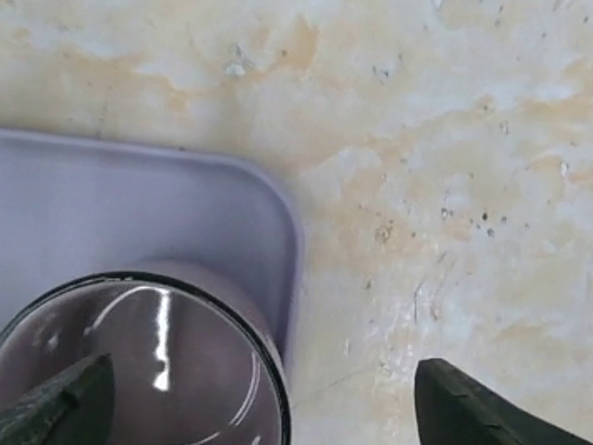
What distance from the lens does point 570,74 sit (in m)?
0.269

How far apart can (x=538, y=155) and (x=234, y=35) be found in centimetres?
13.1

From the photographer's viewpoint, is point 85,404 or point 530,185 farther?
point 530,185

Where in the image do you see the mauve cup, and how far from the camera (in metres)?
[149, 429], 0.257 metres

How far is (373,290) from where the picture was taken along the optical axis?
26.6 centimetres

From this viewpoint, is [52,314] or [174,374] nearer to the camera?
[52,314]

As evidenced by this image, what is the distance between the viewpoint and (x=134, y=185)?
25.6 cm

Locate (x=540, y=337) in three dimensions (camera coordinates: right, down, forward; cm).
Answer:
(10.2, 4.8, 27.1)

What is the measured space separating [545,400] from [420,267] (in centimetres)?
7.9

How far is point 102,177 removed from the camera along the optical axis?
256 mm

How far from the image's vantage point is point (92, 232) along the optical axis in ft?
0.840

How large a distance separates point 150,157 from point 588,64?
178mm

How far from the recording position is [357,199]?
0.870 feet

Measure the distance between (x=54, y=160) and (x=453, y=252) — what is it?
6.42 inches

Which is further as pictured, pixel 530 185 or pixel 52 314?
pixel 530 185

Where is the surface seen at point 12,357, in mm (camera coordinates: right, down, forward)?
(-79, 38, 177)

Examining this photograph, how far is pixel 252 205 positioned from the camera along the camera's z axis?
259 millimetres

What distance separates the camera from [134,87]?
0.848 feet
